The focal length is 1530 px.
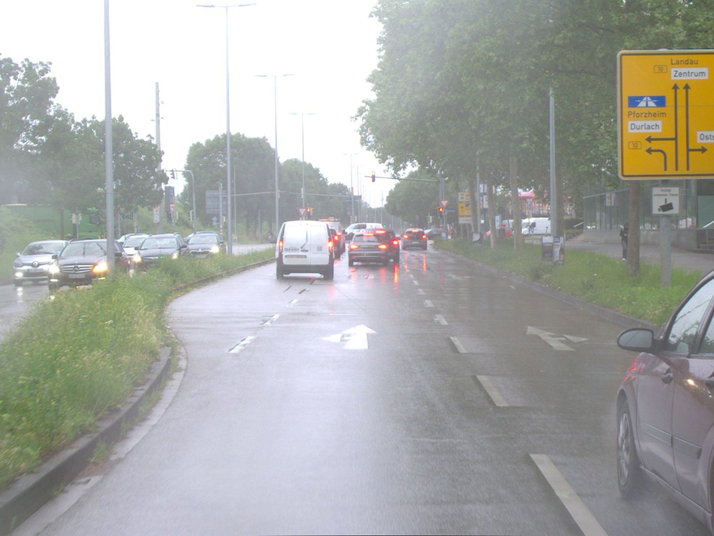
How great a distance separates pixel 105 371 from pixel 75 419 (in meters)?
1.33

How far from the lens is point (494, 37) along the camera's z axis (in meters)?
36.7

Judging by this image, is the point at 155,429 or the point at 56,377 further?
the point at 155,429

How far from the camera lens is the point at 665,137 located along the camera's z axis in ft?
104

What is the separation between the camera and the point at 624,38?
31823mm

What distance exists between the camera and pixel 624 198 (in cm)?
3199

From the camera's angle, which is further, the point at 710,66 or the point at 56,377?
the point at 710,66

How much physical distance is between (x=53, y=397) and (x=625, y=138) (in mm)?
22284

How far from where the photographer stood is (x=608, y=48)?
31.9 m

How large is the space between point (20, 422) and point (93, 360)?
11.5 feet

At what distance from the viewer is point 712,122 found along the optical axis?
104 ft

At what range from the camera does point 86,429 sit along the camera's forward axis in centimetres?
1045

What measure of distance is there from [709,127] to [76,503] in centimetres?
2503

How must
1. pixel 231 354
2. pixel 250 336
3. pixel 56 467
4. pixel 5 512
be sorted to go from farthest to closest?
pixel 250 336, pixel 231 354, pixel 56 467, pixel 5 512

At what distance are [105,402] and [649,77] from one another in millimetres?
22356

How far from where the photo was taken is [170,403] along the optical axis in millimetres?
13630

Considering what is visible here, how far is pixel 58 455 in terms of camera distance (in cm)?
958

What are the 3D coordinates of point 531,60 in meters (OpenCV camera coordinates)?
(4.06, -4.79, 35.53)

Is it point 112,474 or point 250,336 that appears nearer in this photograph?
point 112,474

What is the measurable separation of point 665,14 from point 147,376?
2267 cm

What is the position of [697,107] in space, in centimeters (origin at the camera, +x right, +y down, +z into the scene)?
(707, -331, 3169)

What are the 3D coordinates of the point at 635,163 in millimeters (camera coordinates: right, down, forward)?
(5800, -2168, 31780)

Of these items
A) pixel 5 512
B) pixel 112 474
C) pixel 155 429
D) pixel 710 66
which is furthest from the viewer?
pixel 710 66
